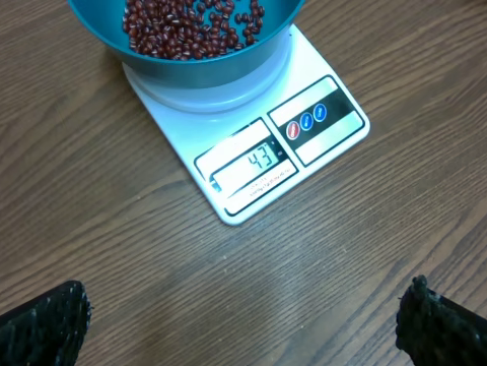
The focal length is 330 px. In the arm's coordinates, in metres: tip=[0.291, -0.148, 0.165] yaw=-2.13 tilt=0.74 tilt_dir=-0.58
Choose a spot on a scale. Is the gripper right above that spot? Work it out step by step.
Scale: pixel (256, 130)
Where the gripper would land: (244, 287)
Offset right in the image ≈ 0.008 m
Offset up in the image ≈ 0.123 m
Image right, in the arm's axes = (cos(yaw), sin(yaw)) = (cos(-2.13), sin(-2.13)) = (-0.531, -0.848)
Image up, in the arm's axes = (-sin(yaw), cos(yaw)) = (0.848, -0.531)
Move = offset right × image right + offset up × image up = 0.008 × (-0.531, -0.848) + 0.123 × (0.848, -0.531) = (0.100, -0.072) m
Goal = tip + move = (0.291, -0.148) + (0.100, -0.072) = (0.391, -0.220) m
Distance to move = √(0.100² + (-0.072)²) = 0.123 m
Lined up (within 0.02 m)? 0.123 ≥ 0.02, so no
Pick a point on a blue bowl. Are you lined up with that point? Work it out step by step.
Blue bowl: pixel (206, 72)
Where the gripper would land: (244, 287)
Offset right in the image ≈ -0.027 m
Offset up in the image ≈ 0.133 m
Image right, in the arm's axes = (cos(yaw), sin(yaw)) = (cos(-2.13), sin(-2.13)) = (-0.531, -0.848)
Image up, in the arm's axes = (-sin(yaw), cos(yaw)) = (0.848, -0.531)
Move = offset right × image right + offset up × image up = -0.027 × (-0.531, -0.848) + 0.133 × (0.848, -0.531) = (0.127, -0.048) m
Goal = tip + move = (0.291, -0.148) + (0.127, -0.048) = (0.418, -0.196) m
Distance to move = √(0.127² + (-0.048)²) = 0.136 m
Lined up (within 0.02 m)? 0.136 ≥ 0.02, so no
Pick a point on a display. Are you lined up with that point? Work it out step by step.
Display: pixel (254, 163)
Where the gripper would land: (244, 287)
Offset right in the image ≈ 0.007 m
Offset up in the image ≈ 0.096 m
Image right, in the arm's axes = (cos(yaw), sin(yaw)) = (cos(-2.13), sin(-2.13)) = (-0.531, -0.848)
Image up, in the arm's axes = (-sin(yaw), cos(yaw)) = (0.848, -0.531)
Move = offset right × image right + offset up × image up = 0.007 × (-0.531, -0.848) + 0.096 × (0.848, -0.531) = (0.078, -0.057) m
Goal = tip + move = (0.291, -0.148) + (0.078, -0.057) = (0.369, -0.205) m
Distance to move = √(0.078² + (-0.057)²) = 0.097 m
Lined up (within 0.02 m)? 0.097 ≥ 0.02, so no
